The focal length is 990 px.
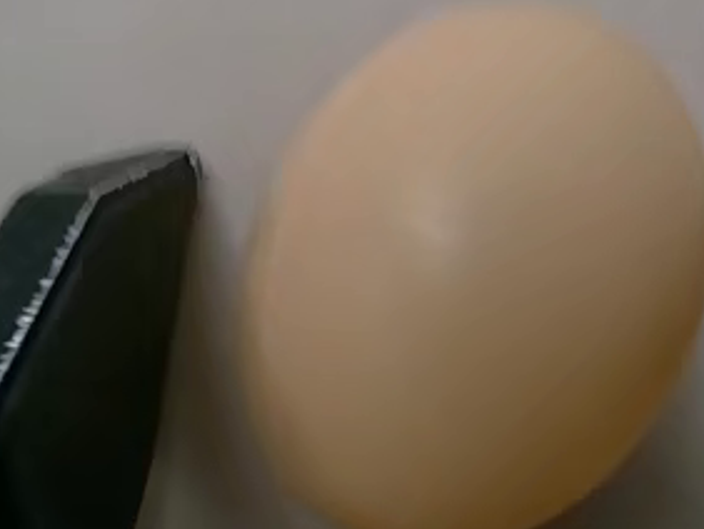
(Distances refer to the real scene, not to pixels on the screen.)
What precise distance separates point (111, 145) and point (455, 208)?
47 mm

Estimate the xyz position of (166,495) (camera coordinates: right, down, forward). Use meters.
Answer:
(-0.017, 0.021, 0.096)

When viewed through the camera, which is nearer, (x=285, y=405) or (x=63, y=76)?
(x=285, y=405)

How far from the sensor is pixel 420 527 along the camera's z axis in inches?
3.12

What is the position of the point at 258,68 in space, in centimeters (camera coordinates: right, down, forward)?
(-1.1, -2.3, 11.3)

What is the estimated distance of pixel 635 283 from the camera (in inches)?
3.08

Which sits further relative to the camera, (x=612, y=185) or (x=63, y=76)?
(x=63, y=76)

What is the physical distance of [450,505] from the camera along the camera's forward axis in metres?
0.078

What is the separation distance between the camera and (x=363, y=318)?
7.8 centimetres

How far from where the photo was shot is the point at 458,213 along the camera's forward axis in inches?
3.00

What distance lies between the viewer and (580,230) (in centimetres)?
7.7

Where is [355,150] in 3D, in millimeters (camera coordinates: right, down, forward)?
(0, -10, 85)

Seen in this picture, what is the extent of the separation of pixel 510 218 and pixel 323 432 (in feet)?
0.073

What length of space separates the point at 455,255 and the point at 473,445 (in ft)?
0.048

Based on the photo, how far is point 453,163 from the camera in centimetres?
7.8

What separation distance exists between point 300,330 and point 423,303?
0.036ft

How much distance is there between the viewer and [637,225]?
3.10 inches

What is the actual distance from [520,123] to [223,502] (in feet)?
0.145

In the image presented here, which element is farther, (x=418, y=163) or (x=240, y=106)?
(x=240, y=106)

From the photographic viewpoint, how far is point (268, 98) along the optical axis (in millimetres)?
112
